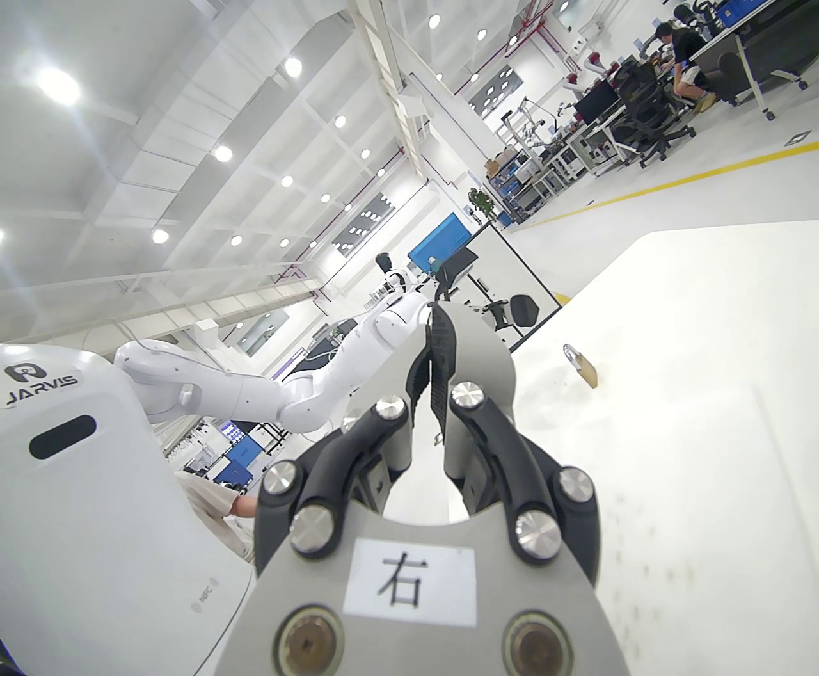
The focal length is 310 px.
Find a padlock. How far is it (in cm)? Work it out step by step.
Location: (581, 364)
Opposite edges: (564, 345), (597, 383)
Size in the image = √((597 - 564)² + (383 - 345)²) = 50 px
True size ≈ 6.5 cm
Distance from the camera = focal length · true size / size in the image = 310 · 6.5 / 50 = 40.3 cm
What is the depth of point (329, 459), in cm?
7.2
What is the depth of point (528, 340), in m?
0.656
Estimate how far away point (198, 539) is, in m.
0.349
